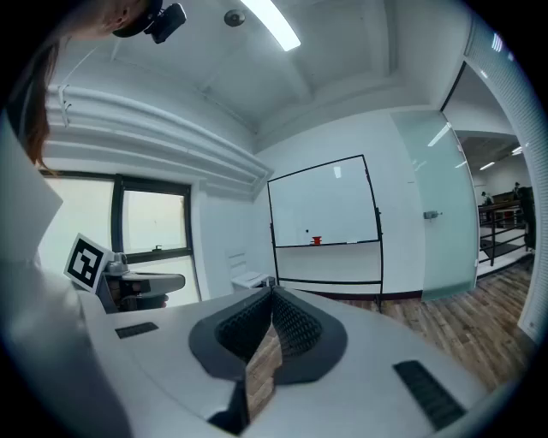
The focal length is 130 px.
From the camera's viewpoint, the farther of the point at (383, 228) and the point at (276, 151) is the point at (276, 151).
The distance from the camera to the point at (204, 257) is 145 cm.
The estimated depth of the point at (318, 186) from the camera is 141 cm.
The camera sees the point at (215, 167) at a depth of 170 cm.
In this image, the depth of the point at (192, 229) is roughly 158 cm.
The distance between the lens and the point at (317, 176) is 141 cm.
